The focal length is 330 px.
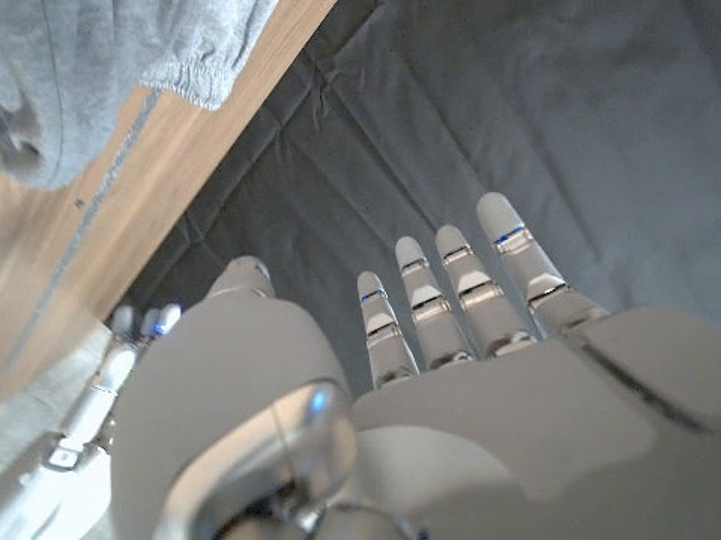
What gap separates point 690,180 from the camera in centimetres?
48.3

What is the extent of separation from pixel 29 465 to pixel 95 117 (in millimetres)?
259

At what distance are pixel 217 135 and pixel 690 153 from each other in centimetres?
69.0

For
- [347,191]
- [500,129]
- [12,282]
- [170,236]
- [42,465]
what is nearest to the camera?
[42,465]

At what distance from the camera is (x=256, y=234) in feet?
2.168

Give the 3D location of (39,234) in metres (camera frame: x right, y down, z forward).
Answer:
(-0.359, -0.036, 0.369)

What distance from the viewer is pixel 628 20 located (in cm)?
44.4

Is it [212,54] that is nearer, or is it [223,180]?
[212,54]

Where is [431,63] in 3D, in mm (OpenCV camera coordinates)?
(105, -279, 505)

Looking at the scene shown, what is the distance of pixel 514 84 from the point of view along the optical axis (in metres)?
0.492

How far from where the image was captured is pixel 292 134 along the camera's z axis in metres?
0.582

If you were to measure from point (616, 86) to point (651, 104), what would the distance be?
0.051 metres

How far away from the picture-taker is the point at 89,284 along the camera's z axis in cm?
58.7

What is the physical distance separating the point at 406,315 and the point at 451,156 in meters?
0.276

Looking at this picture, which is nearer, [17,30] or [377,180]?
[17,30]

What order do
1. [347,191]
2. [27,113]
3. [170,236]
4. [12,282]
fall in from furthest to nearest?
[170,236], [347,191], [12,282], [27,113]

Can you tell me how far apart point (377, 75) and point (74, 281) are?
0.565 meters

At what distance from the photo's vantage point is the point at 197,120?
1.490ft

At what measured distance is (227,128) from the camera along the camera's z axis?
546 millimetres

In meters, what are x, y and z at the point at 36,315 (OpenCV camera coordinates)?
(-0.506, 0.066, 0.510)

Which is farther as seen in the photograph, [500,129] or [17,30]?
[500,129]

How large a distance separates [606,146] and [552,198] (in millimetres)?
90

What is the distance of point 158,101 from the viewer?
0.360 m
